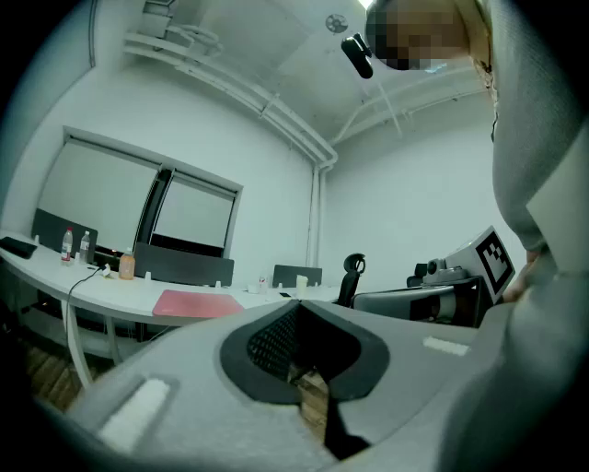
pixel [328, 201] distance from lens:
229 centimeters.
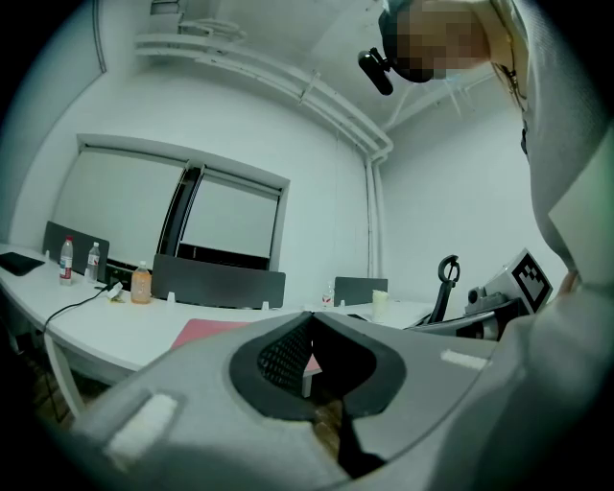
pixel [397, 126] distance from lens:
178 centimeters.
